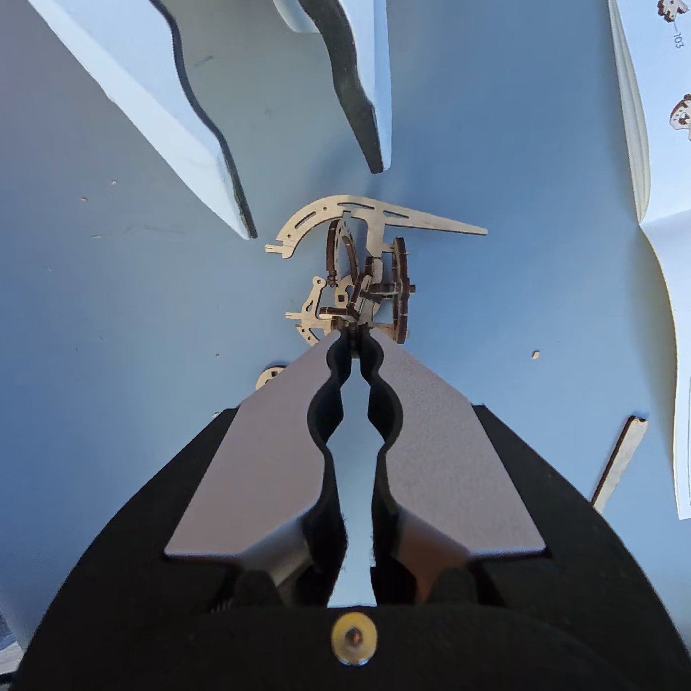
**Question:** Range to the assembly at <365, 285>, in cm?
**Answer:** 14.9

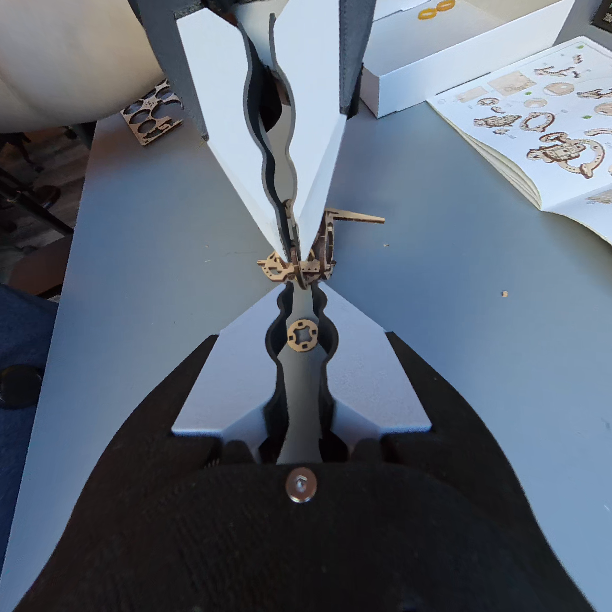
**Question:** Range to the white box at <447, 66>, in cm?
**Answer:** 22.2

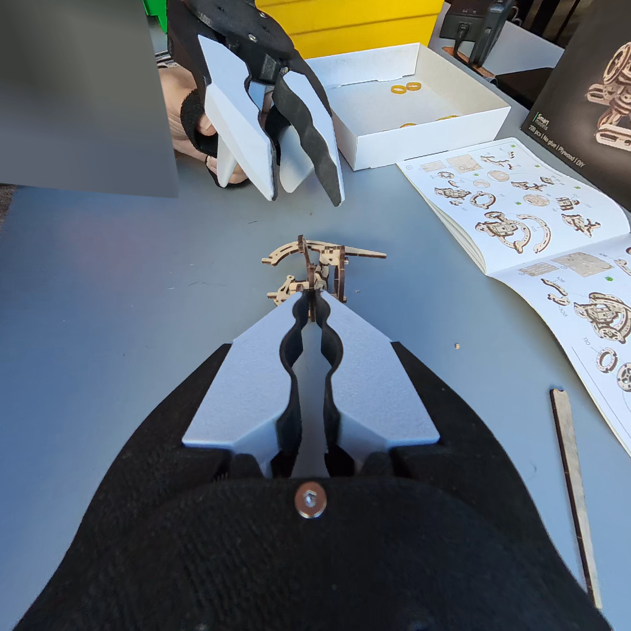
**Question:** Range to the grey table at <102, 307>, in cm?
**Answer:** 19.5

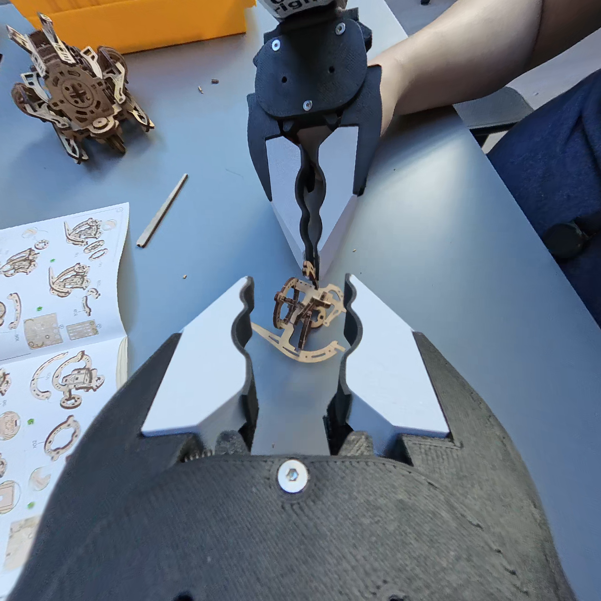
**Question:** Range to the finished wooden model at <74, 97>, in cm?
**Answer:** 24.8

